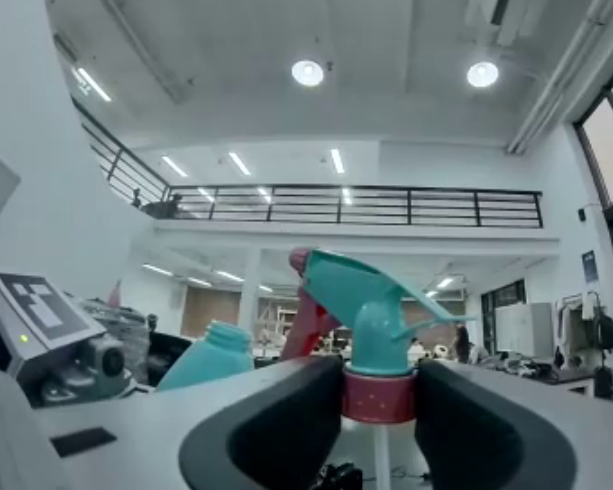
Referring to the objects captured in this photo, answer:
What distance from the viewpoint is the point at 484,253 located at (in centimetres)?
357.7

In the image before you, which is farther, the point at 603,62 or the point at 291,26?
the point at 291,26

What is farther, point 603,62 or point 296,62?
point 296,62

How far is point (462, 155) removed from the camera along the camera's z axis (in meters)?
4.436

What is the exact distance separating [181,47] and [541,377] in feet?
21.044

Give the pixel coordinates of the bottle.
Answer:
(217, 357)

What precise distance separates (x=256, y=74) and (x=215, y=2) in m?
1.412

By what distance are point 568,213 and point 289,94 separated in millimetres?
5308

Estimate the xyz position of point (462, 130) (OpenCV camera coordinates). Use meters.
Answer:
(2.817, -2.160, 4.220)

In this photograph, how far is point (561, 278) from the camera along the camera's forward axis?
3038 mm

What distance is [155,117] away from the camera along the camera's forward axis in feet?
17.676

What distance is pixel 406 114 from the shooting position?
4397 mm

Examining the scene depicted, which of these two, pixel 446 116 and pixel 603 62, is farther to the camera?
pixel 446 116

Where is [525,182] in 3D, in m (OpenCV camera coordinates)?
(3.956, -1.127, 3.840)

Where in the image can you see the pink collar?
[375, 395]

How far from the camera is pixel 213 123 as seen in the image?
16.807 feet

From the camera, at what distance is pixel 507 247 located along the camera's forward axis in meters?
3.466

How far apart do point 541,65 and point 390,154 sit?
3220 mm

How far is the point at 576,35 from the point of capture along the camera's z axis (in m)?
1.805
